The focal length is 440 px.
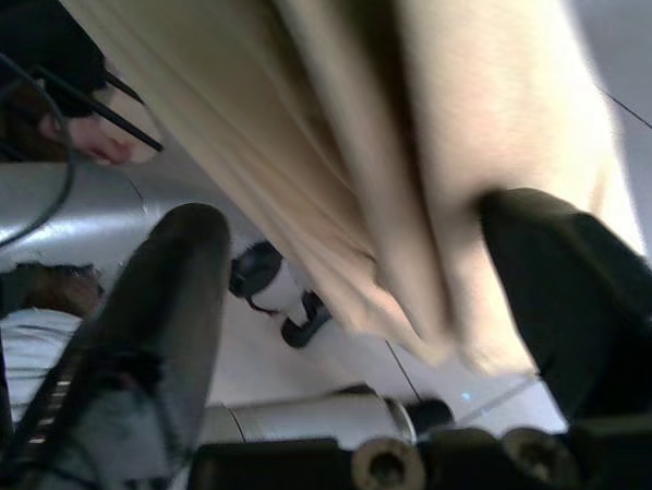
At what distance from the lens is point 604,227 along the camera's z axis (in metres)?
0.07

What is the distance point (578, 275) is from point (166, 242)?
0.07m

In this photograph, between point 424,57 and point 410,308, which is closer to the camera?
point 424,57

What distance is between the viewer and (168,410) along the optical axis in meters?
0.07

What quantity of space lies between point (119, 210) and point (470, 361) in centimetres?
29.4

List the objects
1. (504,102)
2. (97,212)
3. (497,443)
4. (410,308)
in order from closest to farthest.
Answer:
(497,443)
(504,102)
(410,308)
(97,212)

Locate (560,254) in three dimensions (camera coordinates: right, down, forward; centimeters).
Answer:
(3.8, 0.2, 7.1)

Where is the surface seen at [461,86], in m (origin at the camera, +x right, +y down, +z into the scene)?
(0.023, -0.027, 0.076)

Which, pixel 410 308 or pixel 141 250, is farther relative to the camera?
pixel 410 308

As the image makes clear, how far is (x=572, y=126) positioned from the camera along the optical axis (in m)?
0.10

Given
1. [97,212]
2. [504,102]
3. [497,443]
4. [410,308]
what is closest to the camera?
[497,443]

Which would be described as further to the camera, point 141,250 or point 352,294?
point 352,294

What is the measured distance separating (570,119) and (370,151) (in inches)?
1.82

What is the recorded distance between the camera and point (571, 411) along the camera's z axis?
0.07 metres

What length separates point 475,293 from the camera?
10.9 centimetres

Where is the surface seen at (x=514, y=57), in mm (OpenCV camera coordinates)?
(33, -33, 77)

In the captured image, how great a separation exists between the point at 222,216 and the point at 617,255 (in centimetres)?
7.4

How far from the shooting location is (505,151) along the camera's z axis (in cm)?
8.7

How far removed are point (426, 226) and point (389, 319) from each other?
0.06m

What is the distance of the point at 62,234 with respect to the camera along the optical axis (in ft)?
1.04

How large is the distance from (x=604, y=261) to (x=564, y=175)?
4.1cm

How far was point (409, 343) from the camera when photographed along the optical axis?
15.1 centimetres

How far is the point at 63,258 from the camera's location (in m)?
0.33
